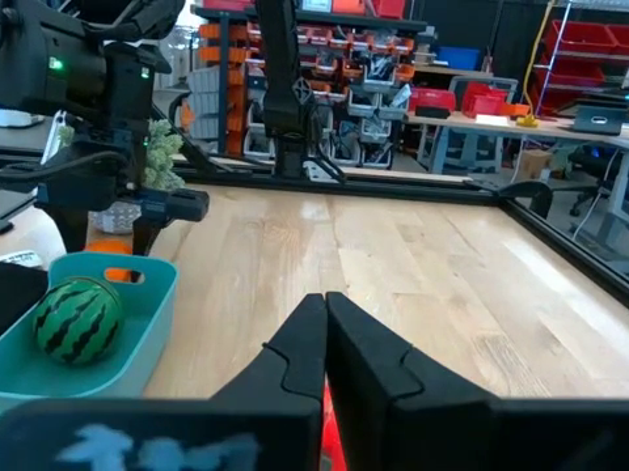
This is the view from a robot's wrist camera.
The image puts the dark green striped ball near x=79, y=321 at a depth of 281 millimeters.
The estimated width of the dark green striped ball near x=79, y=321 is 53 millimeters.
